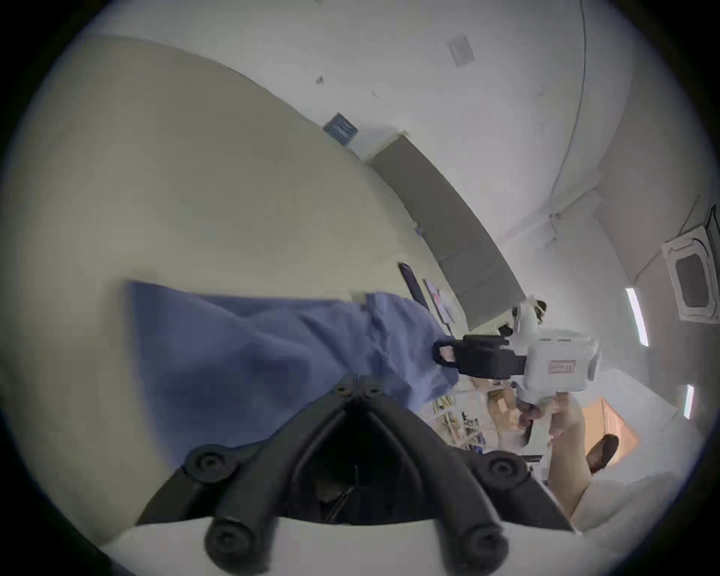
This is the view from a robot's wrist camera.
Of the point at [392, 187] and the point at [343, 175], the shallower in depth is the point at [343, 175].
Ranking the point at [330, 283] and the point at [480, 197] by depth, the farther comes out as the point at [480, 197].
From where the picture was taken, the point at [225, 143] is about 22cm away.
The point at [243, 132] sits 27cm from the camera.
